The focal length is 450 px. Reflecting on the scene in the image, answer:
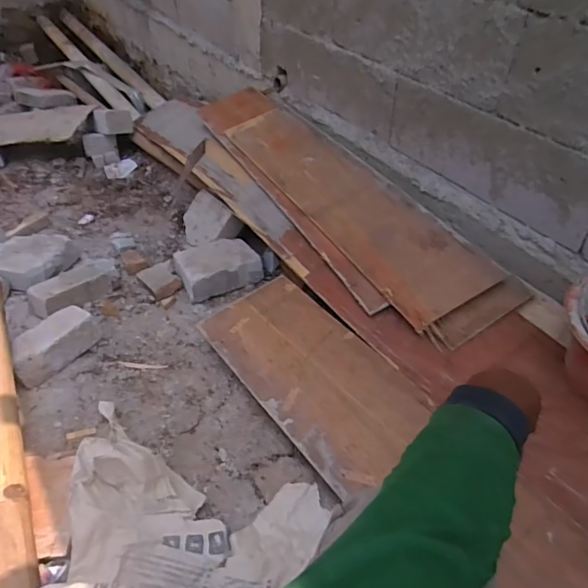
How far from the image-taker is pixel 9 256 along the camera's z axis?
1.303 metres

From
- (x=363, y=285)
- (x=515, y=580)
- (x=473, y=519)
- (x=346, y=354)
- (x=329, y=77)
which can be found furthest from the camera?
(x=329, y=77)

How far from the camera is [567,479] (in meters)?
0.734

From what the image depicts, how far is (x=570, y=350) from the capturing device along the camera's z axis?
0.853m

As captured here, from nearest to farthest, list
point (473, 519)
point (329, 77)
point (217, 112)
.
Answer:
point (473, 519), point (329, 77), point (217, 112)

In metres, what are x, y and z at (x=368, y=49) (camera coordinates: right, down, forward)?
(0.203, -0.664, 1.223)

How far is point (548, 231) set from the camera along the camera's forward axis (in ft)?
3.308

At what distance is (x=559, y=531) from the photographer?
2.233 feet

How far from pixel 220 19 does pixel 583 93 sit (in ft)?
4.822

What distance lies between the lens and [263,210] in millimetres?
1287

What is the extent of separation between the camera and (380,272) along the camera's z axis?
3.450ft

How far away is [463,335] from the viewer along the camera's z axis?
3.095ft

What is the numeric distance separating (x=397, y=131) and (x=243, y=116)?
59.4cm

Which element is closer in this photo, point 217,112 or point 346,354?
point 346,354

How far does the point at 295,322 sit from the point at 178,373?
29.2 cm

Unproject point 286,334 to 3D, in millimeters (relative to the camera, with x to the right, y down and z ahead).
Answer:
(-16, 90, 1010)

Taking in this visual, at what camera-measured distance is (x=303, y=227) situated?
3.879ft

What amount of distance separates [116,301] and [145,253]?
0.257m

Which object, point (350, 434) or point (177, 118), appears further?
point (177, 118)

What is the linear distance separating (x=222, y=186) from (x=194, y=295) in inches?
15.11

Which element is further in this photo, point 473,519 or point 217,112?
point 217,112

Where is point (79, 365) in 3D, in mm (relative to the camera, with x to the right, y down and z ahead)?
(-499, 167, 1048)

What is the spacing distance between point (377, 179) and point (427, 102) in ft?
0.747
